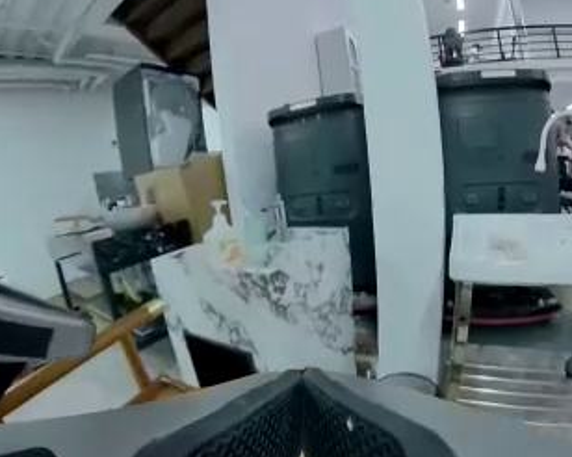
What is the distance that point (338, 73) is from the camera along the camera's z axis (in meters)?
2.096

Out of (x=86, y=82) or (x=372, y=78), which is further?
(x=86, y=82)

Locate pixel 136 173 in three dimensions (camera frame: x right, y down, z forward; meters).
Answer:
(-1.174, -0.432, 2.056)

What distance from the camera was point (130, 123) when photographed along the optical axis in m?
1.979

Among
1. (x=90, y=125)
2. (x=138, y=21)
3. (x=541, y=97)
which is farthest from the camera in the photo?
(x=90, y=125)

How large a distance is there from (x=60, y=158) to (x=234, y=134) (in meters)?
2.747

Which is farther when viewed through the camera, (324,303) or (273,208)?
(273,208)

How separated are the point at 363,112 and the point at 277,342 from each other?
1013 mm

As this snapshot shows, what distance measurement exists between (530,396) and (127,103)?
2.912 m

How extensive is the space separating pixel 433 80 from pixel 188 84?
2052 mm

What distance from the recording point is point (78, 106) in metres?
2.886

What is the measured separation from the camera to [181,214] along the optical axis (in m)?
1.403

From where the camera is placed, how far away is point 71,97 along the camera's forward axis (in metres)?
2.794

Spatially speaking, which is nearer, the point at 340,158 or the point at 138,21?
the point at 340,158

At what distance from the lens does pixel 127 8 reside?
6.302 feet

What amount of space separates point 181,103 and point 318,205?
5.118 ft

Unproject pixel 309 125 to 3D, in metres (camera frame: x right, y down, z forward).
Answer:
(0.104, -0.476, 1.246)

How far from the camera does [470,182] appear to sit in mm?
928

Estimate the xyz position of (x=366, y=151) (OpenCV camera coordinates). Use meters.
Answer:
(0.350, -0.339, 1.172)

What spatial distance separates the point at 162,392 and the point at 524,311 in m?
1.242

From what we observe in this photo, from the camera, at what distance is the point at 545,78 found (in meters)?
0.706

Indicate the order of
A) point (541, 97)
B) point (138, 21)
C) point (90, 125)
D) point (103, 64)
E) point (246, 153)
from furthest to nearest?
point (90, 125) > point (103, 64) > point (138, 21) > point (246, 153) > point (541, 97)

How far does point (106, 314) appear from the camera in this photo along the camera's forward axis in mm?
1525
